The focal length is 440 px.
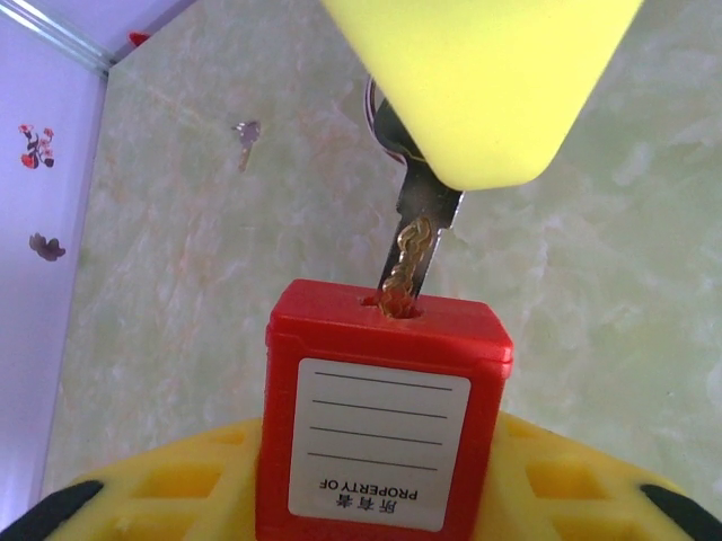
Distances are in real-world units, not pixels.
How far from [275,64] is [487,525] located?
45.8cm

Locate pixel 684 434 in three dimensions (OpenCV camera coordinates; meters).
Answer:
(0.146, 0.074, 0.198)

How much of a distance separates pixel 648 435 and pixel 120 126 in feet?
2.172

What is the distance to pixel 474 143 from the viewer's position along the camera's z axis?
0.059 metres

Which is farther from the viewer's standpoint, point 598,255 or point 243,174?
point 243,174

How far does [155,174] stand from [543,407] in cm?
47.4

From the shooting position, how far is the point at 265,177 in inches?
15.86

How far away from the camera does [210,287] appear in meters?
0.403

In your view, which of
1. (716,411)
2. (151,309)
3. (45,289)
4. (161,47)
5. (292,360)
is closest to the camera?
(292,360)

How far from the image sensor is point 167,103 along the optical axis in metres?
0.540

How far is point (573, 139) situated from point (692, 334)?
0.124 m

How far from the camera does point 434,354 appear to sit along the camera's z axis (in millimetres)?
67

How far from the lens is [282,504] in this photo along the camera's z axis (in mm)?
75

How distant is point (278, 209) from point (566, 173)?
0.750 feet

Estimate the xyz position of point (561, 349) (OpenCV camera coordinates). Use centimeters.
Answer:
(10.6, 4.2, 23.5)

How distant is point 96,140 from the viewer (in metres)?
0.652

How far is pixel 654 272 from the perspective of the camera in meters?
0.221

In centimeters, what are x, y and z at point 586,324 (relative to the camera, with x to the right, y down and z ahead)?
(11.8, 2.8, 23.2)

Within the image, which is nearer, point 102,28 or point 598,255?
point 598,255

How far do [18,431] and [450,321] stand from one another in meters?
0.606

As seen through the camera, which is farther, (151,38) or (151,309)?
(151,38)

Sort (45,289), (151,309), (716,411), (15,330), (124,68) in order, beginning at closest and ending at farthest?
(716,411) → (151,309) → (15,330) → (45,289) → (124,68)

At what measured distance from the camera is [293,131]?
398 mm
